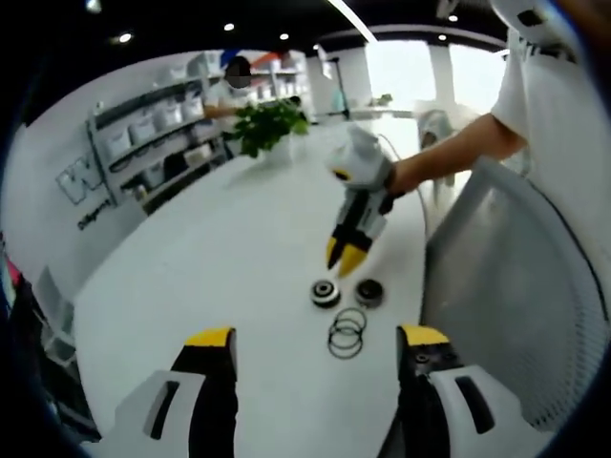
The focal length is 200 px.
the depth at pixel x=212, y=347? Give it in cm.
Roughly 7.9 cm from the viewpoint.

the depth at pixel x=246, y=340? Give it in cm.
Roughly 25.3 cm from the viewpoint.

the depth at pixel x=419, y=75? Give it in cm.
Roughly 307.2 cm from the viewpoint.

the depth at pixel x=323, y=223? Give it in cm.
Roughly 43.9 cm from the viewpoint.

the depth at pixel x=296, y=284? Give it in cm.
Roughly 32.1 cm from the viewpoint.

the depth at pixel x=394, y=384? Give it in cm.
Roughly 16.9 cm from the viewpoint.

